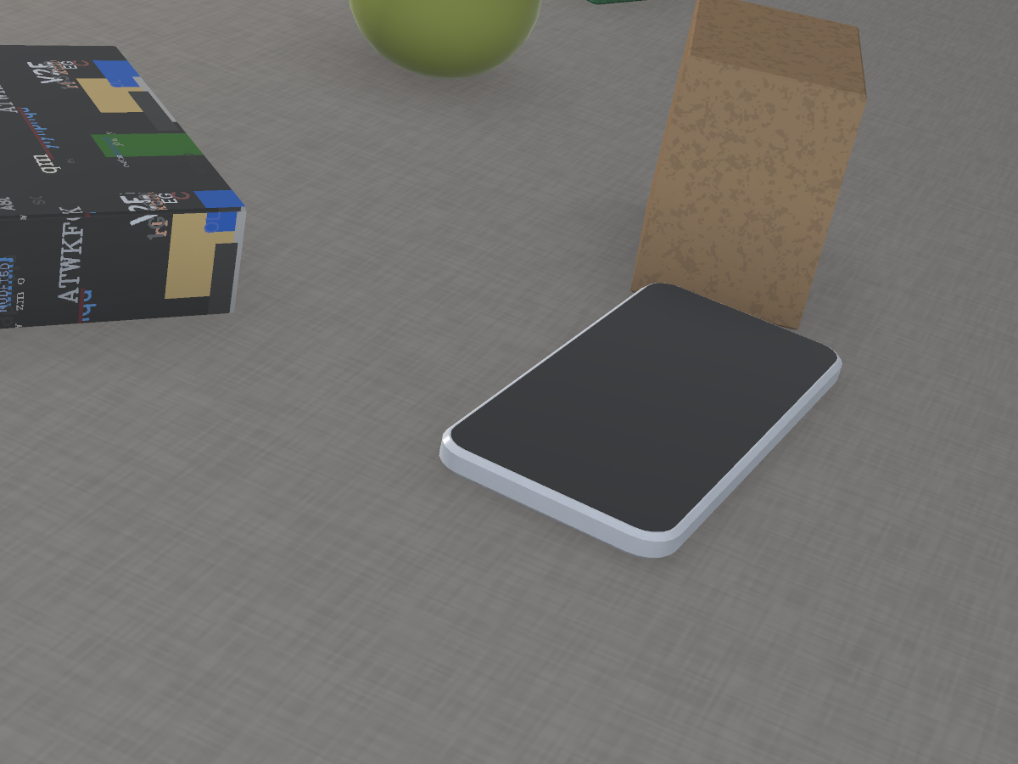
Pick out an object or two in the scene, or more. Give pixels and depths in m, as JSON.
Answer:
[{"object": "box", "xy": [752, 158], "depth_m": 0.557}]

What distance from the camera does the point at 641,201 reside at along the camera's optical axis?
0.657 meters

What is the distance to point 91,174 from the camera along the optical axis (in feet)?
1.657

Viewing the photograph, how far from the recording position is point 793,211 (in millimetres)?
564

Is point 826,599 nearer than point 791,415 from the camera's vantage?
Yes

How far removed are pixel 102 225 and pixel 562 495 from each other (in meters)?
0.150

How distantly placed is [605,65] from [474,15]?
0.114 metres

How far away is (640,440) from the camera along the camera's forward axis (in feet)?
1.585

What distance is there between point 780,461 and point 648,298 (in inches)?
3.33

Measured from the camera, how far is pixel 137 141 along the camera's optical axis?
532 millimetres

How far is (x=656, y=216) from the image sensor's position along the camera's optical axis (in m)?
0.571

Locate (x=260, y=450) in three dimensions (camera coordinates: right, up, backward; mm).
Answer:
(-65, -18, -458)

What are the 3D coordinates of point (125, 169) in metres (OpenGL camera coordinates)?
(-0.112, 0.062, -0.512)

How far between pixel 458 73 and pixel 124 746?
1.371ft

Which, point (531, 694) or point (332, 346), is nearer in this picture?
point (531, 694)

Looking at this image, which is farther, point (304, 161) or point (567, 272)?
point (304, 161)

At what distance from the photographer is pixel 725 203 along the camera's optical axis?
1.856 ft

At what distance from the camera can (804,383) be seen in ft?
1.745
